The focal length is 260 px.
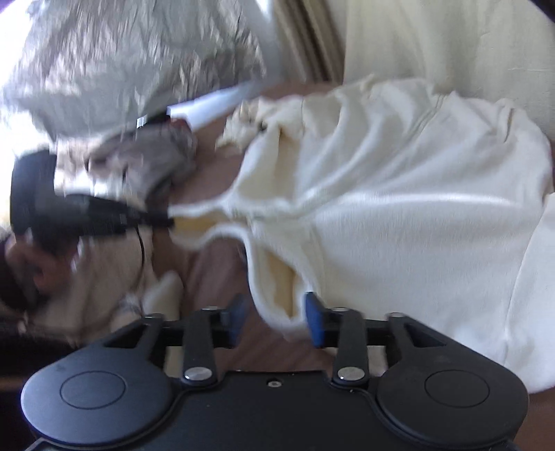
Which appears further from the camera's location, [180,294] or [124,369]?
[180,294]

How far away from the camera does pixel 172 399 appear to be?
4.9 cm

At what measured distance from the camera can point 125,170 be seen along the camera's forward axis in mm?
536

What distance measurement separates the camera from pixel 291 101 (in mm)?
457

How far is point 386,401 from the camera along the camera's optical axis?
0.155 feet

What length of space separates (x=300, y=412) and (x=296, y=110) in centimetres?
48.6

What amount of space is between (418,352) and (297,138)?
43.9 cm

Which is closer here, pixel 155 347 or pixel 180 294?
pixel 155 347

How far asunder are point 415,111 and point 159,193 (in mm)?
529

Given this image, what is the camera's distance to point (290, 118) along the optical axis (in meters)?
0.450

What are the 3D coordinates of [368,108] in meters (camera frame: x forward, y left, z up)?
(0.433, -0.181, 0.256)

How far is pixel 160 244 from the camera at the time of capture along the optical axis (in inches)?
15.91

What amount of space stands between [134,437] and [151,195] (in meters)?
0.549

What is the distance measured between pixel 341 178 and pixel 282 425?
0.323 metres

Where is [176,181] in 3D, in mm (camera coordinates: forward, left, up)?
(555, 210, 140)

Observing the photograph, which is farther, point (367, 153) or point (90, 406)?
point (367, 153)

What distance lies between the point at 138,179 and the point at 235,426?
1.880 feet

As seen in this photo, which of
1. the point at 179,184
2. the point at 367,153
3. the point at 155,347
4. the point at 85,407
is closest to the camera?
the point at 85,407

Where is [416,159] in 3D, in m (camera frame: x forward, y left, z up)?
(0.309, -0.193, 0.115)

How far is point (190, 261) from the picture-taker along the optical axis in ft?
1.169

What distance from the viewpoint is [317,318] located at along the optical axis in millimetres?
98

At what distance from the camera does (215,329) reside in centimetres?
8.9

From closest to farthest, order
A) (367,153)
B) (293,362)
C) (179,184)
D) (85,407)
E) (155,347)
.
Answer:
(85,407) < (155,347) < (293,362) < (367,153) < (179,184)
